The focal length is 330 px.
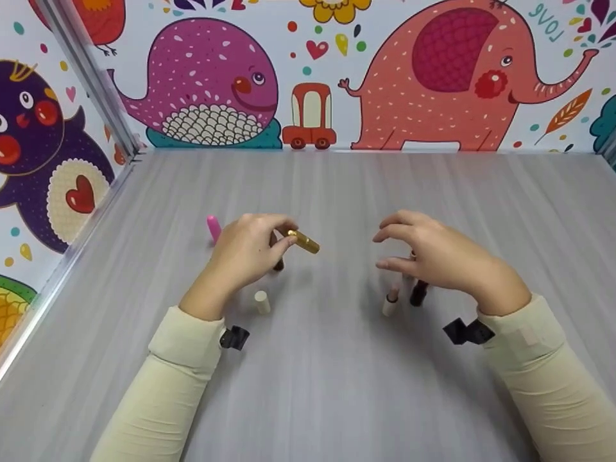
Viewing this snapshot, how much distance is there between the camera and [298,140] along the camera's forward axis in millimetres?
853

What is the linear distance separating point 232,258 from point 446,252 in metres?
0.259

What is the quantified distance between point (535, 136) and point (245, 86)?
0.700 meters

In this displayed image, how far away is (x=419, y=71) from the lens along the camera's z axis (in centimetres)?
69.7

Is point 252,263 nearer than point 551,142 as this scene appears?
Yes

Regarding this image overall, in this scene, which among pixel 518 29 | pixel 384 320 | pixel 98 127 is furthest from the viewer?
pixel 98 127

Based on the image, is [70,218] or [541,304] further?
[70,218]

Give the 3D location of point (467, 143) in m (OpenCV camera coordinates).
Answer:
(0.401, -0.218, 0.821)

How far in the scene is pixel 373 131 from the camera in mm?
815

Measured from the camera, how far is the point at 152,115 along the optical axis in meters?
0.829

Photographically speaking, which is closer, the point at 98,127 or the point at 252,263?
the point at 252,263

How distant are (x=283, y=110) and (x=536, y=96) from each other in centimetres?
56.7

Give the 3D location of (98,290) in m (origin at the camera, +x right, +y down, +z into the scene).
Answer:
(-0.365, 0.104, 0.597)

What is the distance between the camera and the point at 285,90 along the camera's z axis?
75.7cm

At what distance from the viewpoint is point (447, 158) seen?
0.787 meters

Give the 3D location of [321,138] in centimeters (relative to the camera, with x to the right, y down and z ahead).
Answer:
(3.6, -23.2, 84.1)

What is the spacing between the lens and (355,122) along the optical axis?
80.1 centimetres

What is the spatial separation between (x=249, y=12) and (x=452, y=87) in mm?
451

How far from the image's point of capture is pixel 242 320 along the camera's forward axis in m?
0.545

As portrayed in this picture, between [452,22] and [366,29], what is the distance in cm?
16.5

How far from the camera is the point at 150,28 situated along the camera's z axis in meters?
0.680

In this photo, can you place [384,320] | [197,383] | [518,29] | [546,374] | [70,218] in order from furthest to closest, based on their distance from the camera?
1. [70,218]
2. [518,29]
3. [384,320]
4. [197,383]
5. [546,374]

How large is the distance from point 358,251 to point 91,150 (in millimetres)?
654
